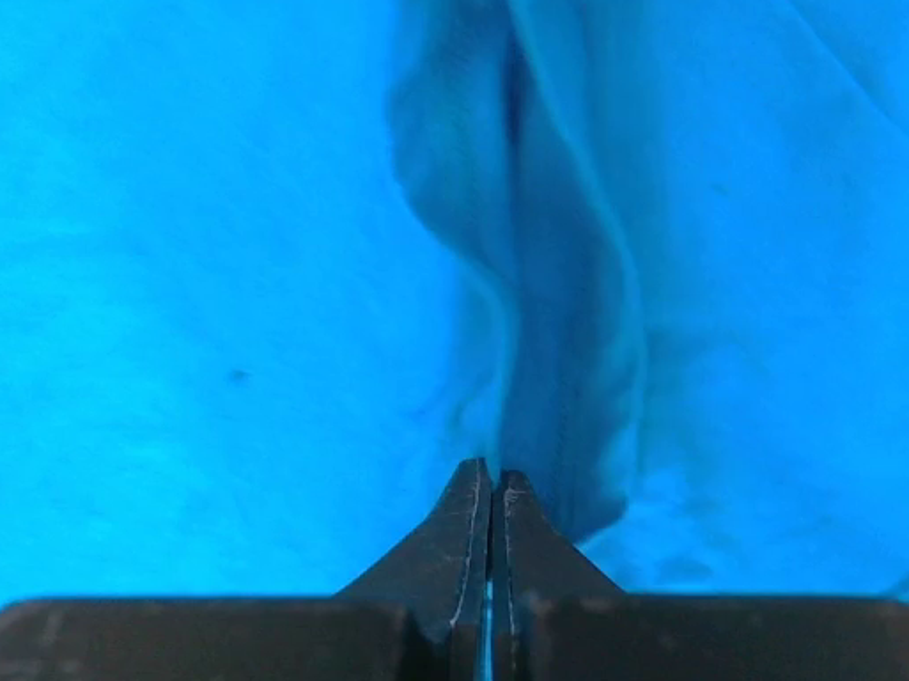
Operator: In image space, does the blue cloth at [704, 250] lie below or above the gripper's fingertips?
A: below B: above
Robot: B
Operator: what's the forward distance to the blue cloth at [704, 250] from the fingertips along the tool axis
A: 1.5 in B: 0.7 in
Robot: A
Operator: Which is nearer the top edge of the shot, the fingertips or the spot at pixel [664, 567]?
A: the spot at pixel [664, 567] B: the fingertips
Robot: B
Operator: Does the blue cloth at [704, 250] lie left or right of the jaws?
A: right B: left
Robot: A
